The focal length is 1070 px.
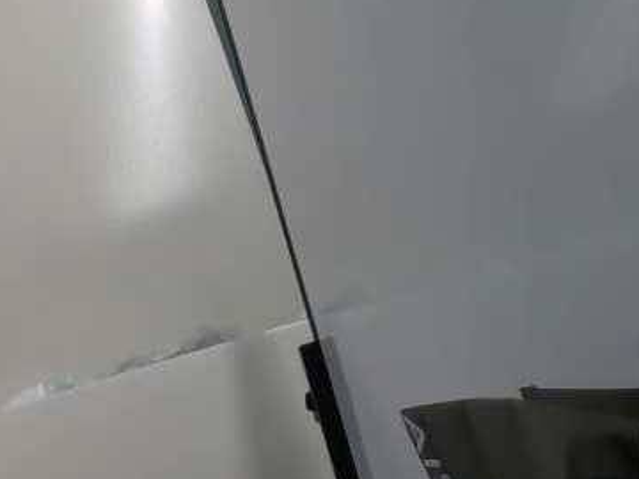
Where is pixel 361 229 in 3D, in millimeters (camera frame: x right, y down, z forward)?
(25, -6, 639)

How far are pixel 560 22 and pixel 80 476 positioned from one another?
2.795 feet

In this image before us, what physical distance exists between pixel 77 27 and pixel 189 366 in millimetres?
542

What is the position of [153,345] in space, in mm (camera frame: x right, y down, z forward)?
(-199, 127, 1289)

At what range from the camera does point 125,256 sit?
132.9 cm

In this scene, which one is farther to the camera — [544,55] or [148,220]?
[148,220]

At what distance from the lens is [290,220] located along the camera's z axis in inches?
34.88

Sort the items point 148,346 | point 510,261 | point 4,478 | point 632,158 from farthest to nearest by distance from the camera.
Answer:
point 148,346 > point 4,478 > point 510,261 > point 632,158

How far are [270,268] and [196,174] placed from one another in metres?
0.154

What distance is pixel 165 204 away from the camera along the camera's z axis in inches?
53.26

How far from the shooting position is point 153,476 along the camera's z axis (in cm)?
106.1

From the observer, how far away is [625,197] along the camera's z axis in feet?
0.992

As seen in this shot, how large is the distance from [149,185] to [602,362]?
1063 millimetres

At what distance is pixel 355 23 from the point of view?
21.01 inches

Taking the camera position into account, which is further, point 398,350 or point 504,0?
point 398,350

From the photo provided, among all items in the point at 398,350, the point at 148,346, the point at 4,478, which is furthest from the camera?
the point at 148,346

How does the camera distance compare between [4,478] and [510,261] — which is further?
[4,478]

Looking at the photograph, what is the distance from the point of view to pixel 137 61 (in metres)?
1.407

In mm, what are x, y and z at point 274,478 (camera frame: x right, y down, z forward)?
(-46, 240, 1071)

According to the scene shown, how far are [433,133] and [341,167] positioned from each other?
0.191 m

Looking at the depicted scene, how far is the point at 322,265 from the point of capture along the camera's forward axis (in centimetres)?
80.2

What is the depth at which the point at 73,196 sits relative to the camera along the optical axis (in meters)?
1.347

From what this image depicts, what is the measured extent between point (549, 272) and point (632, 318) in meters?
0.056
